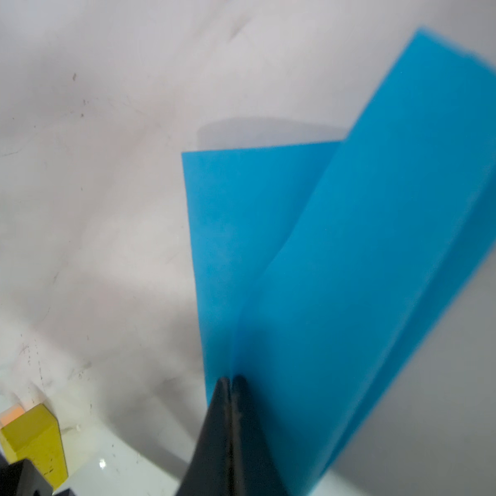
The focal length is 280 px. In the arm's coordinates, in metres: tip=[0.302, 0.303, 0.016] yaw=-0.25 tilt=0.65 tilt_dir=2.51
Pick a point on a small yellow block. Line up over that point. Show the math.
Small yellow block: at (31, 435)
Going straight down, the gripper lands at: (231, 386)
Error right in the picture ≈ -0.173 m
Error up in the picture ≈ -0.115 m
Picture right, in the arm's axes = (cos(yaw), sin(yaw)) = (cos(-0.25), sin(-0.25)) = (0.969, -0.247)
Picture up, in the arm's axes = (-sin(yaw), cos(yaw)) = (0.247, 0.969)
Move = error right × picture right + error up × picture up = -0.173 × (0.969, -0.247) + (-0.115) × (0.247, 0.969) = (-0.196, -0.069) m
Target = tip + move = (0.302, 0.303) + (-0.196, -0.069) = (0.106, 0.234) m
Distance to move = √((-0.196)² + (-0.069)²) = 0.208 m
Lined up already (within 0.02 m)? 0.208 ≥ 0.02, so no
